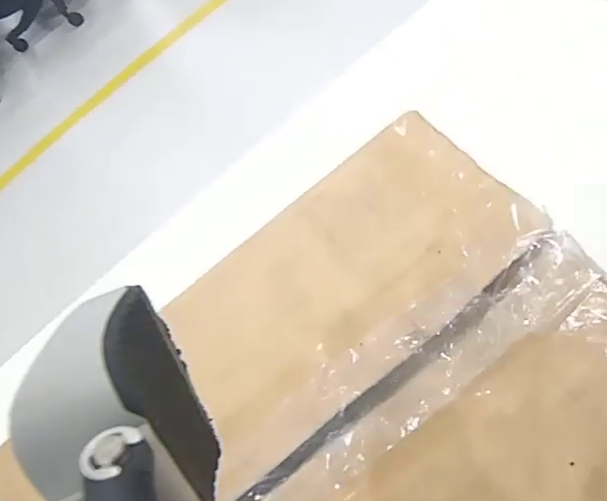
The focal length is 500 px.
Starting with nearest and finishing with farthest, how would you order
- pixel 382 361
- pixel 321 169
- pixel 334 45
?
pixel 382 361 < pixel 321 169 < pixel 334 45

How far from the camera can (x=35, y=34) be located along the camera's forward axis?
287.0 centimetres

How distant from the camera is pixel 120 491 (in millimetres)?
79

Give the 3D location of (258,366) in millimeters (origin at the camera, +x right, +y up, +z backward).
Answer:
(-22, -56, -244)

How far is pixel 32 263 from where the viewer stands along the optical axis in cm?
184.8

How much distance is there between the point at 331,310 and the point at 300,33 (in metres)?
1.77

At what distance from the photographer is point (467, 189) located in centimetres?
23.3

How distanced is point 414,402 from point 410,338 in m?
0.03

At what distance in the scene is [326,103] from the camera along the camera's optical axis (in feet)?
1.92

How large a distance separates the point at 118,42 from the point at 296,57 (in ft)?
3.40

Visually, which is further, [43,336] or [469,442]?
[43,336]

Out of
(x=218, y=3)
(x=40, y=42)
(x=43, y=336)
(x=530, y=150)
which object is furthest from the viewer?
(x=40, y=42)

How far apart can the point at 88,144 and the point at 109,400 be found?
7.121ft

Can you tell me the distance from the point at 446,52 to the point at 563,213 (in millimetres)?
248

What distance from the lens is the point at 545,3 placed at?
1.655ft

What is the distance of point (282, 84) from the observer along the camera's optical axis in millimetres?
1723

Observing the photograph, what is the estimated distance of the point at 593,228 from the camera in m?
0.36

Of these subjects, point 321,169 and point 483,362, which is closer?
point 483,362

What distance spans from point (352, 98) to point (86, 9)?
2.65 meters

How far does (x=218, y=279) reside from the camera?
0.936 feet

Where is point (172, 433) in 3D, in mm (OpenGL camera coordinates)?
(-27, -37, -104)

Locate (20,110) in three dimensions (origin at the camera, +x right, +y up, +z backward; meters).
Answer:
(-1.239, 0.613, -2.496)

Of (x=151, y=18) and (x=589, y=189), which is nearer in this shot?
(x=589, y=189)
